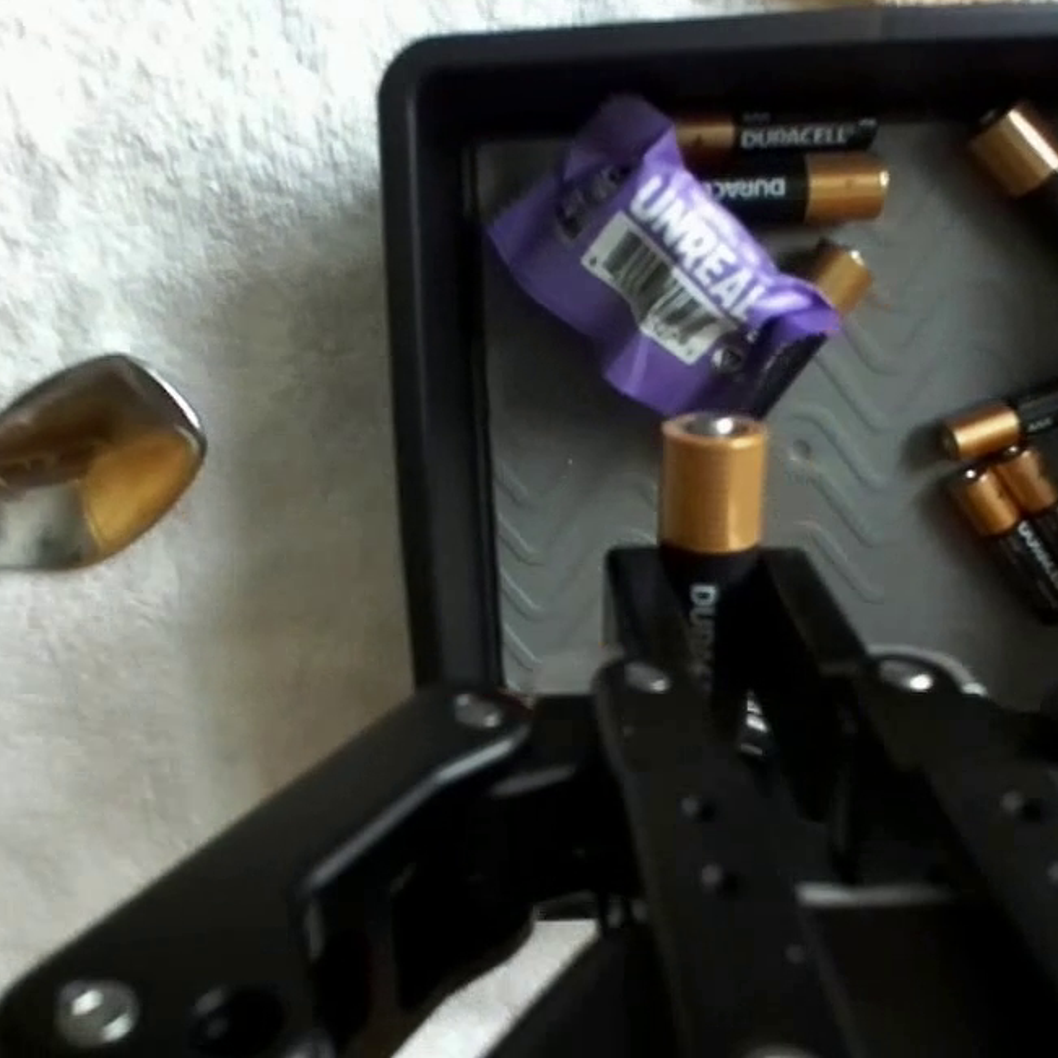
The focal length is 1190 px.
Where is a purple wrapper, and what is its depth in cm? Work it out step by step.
Position in the image: (634, 259)
Edges: (559, 164), (775, 397)
Apparent size = sqrt((775 - 559)**2 + (397 - 164)**2) = 318 px
Real size ~ 6.3 cm
Depth = focal length * real size / apparent size = 1190 * 6.3 / 318 = 23.6 cm
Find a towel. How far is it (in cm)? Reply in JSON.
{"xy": [43, 77], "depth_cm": 24.5}
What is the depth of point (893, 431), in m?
0.266
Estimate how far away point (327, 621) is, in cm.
27.8
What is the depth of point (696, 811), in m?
0.098
